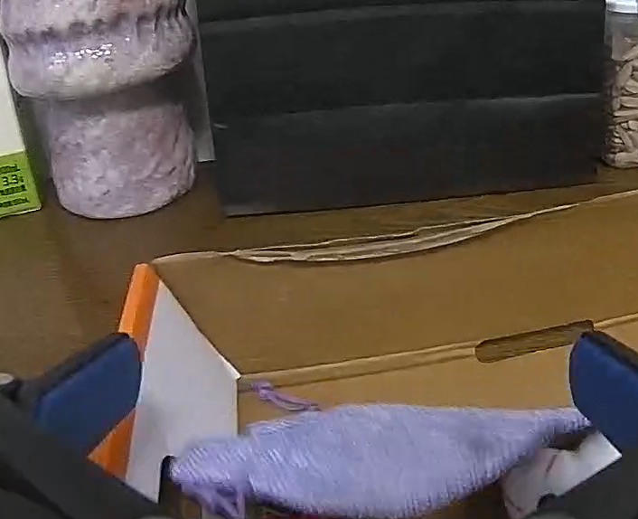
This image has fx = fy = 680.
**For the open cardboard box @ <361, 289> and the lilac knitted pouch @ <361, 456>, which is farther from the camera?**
the open cardboard box

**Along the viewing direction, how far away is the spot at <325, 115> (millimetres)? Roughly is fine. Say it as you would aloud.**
four hundred thirteen millimetres

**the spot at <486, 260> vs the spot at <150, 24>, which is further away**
the spot at <150, 24>

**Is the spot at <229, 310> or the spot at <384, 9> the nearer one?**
the spot at <229, 310>

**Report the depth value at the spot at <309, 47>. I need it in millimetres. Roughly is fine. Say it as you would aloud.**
three hundred ninety-three millimetres

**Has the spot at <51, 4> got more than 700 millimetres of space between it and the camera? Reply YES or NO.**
NO

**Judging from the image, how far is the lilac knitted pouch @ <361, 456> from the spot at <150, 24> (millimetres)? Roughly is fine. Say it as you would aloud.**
three hundred ten millimetres

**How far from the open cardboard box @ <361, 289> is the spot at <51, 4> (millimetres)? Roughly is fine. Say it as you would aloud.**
two hundred fifty-eight millimetres

